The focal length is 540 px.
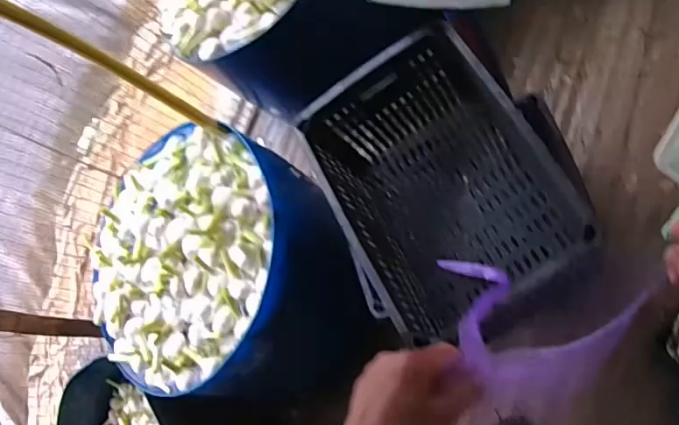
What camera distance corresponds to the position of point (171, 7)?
1284mm

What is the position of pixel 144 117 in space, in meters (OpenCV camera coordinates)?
(-1.171, -0.588, 3.016)

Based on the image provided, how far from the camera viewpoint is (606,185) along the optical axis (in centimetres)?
114.5

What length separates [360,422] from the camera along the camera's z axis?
0.346 metres

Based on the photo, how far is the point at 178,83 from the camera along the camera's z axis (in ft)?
9.577

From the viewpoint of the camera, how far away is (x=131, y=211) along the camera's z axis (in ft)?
4.002

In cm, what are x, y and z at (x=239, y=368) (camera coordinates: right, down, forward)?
(-20.0, 28.7, 99.5)

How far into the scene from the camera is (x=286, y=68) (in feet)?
4.379

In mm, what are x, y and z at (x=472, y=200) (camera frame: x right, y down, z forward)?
(230, -22, 922)

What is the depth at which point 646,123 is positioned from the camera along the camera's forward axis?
115.2 centimetres

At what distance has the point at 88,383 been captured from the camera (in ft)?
4.623

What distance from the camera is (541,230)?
0.856m
